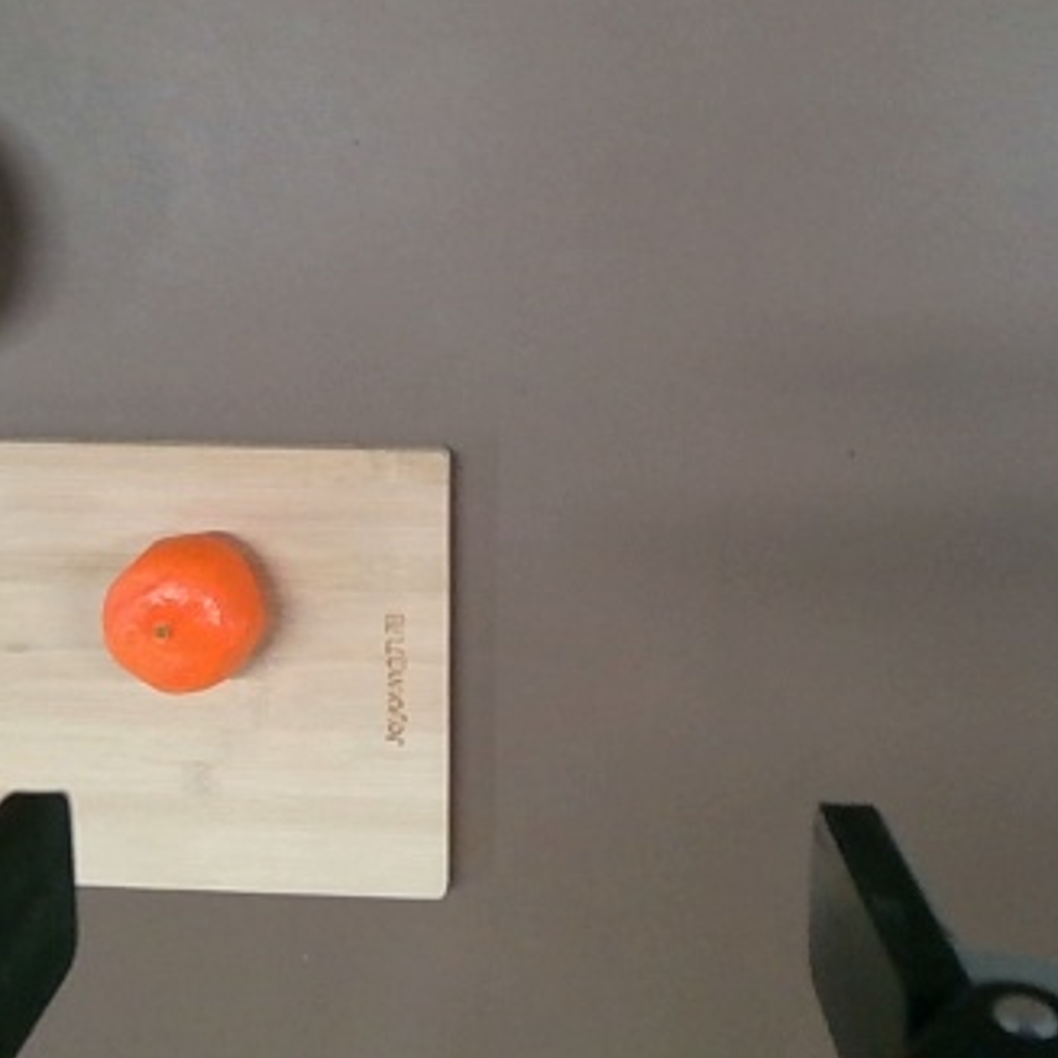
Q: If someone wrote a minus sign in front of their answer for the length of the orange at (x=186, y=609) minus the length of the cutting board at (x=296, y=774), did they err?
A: no
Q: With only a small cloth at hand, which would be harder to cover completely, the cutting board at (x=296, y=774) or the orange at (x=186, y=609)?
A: the cutting board
